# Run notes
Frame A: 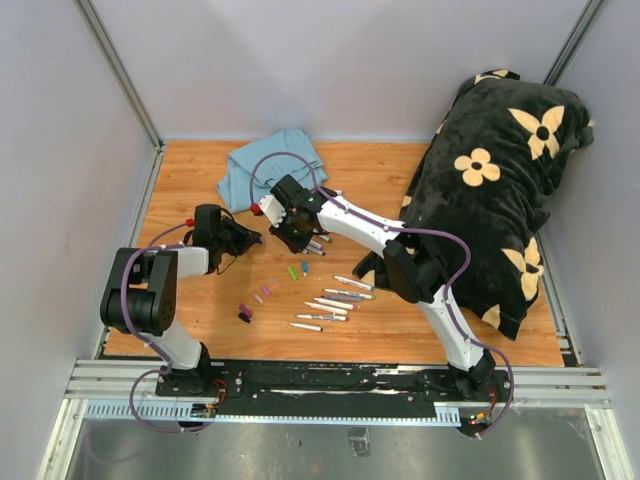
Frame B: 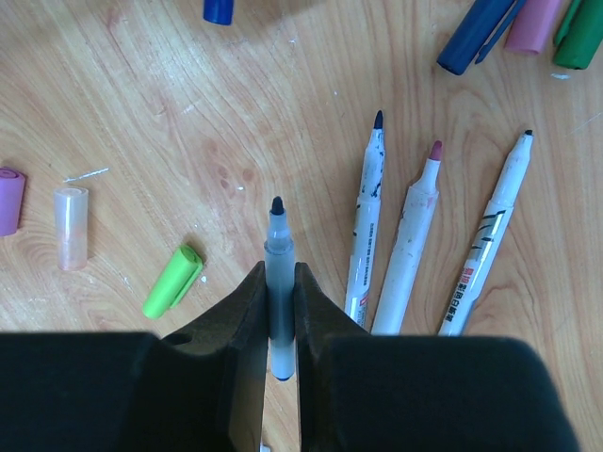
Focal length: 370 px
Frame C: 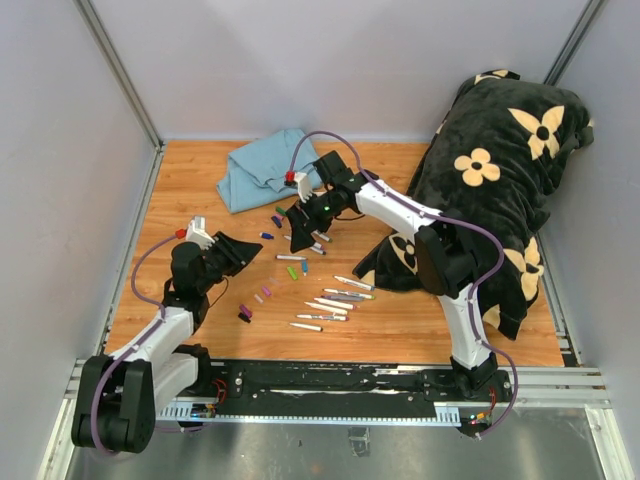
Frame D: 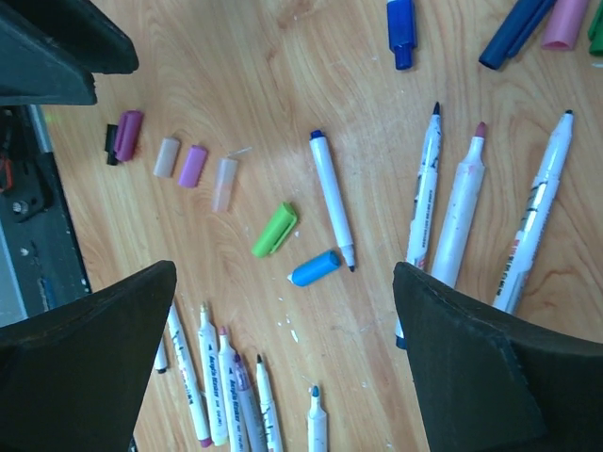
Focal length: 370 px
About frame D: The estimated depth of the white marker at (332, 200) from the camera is 21.8 centimeters.
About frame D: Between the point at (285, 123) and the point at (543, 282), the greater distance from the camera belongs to the point at (285, 123).
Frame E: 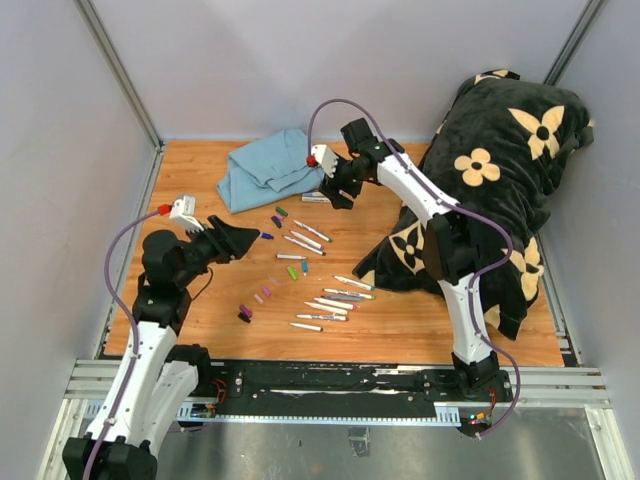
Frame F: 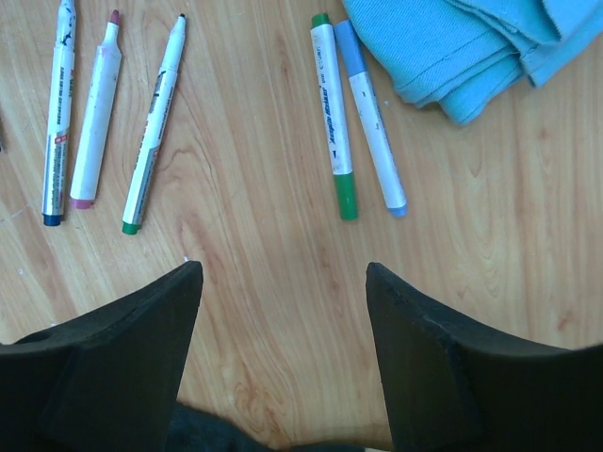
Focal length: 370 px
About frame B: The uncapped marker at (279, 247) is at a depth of 10.5 centimeters.
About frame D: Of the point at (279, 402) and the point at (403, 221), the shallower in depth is the point at (403, 221).
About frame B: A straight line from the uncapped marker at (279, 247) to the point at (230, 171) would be 6.6 centimeters long.
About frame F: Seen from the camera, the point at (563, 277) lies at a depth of 27.6 centimeters.
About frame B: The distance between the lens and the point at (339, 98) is 14.6 centimeters.
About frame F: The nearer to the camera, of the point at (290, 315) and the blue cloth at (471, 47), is the blue cloth at (471, 47).
